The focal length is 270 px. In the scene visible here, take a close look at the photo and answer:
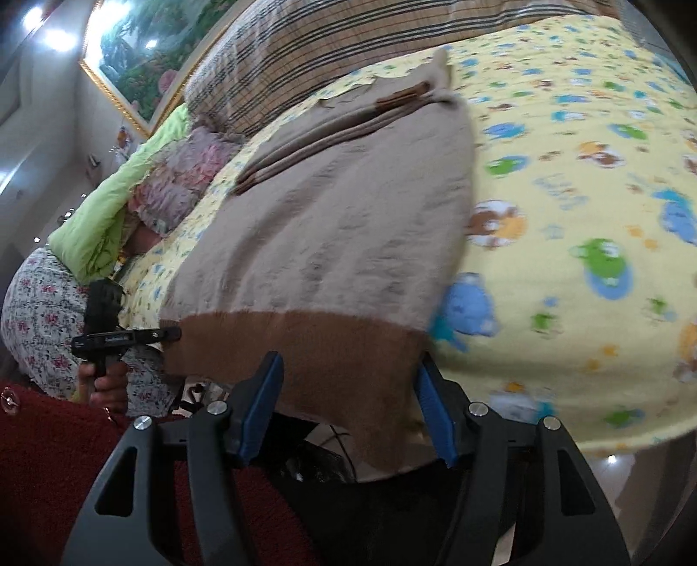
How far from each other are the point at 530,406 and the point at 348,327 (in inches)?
3.45

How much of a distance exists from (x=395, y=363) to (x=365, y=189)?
0.139 meters

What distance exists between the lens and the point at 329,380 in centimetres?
12.7

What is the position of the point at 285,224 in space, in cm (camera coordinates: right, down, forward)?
(-5.9, -6.3, 25.4)

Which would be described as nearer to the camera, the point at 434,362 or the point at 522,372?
the point at 522,372

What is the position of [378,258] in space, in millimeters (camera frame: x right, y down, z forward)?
(16, -15, 134)

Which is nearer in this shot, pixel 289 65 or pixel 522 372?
pixel 522 372

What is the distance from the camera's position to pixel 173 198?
2.175 ft

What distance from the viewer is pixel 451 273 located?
106mm

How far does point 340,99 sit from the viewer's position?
444 mm

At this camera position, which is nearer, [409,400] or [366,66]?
[409,400]

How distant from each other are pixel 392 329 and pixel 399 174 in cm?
11.9

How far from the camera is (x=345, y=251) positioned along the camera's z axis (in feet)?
0.518

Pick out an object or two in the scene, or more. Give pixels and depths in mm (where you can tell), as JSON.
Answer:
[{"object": "red sleeve", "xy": [44, 457]}, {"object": "yellow cartoon-print blanket", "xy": [566, 218], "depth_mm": 82}, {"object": "sweater", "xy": [340, 227], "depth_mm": 181}, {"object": "green quilt", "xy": [109, 209]}, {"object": "plaid quilt", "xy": [327, 48]}]

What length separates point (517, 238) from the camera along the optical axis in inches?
3.73

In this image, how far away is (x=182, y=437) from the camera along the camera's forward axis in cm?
6.2

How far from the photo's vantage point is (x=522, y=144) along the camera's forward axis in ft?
0.402

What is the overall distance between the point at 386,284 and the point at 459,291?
0.034 m
